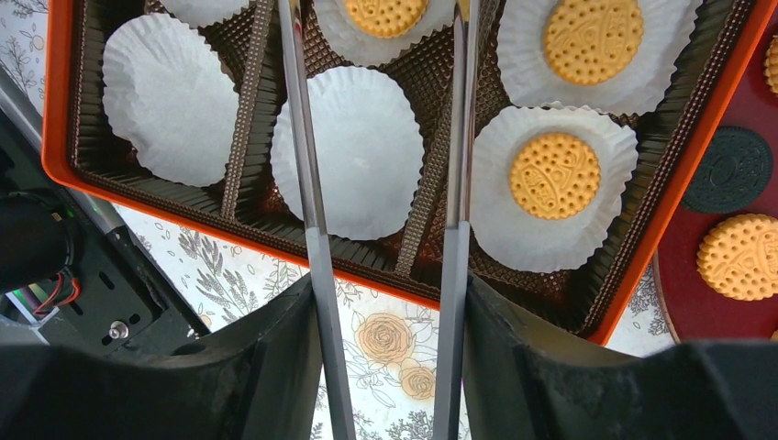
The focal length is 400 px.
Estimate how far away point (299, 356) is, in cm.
9.5
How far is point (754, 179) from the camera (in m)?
0.20
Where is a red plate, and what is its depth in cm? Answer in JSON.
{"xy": [705, 315], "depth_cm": 23.4}
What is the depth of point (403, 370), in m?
0.28
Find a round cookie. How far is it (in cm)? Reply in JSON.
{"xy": [593, 38], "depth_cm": 20.1}
